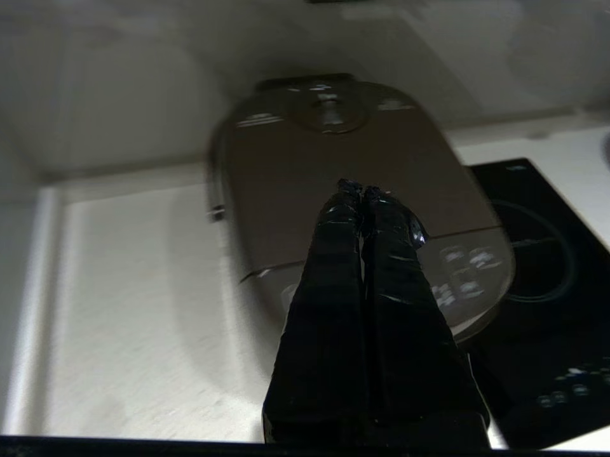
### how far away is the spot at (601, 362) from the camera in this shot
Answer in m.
0.492

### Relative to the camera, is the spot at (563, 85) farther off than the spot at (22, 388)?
Yes

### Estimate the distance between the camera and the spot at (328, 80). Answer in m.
0.481

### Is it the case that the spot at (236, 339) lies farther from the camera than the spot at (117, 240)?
No

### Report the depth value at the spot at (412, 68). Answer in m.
0.623

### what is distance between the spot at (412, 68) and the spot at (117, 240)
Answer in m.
0.500

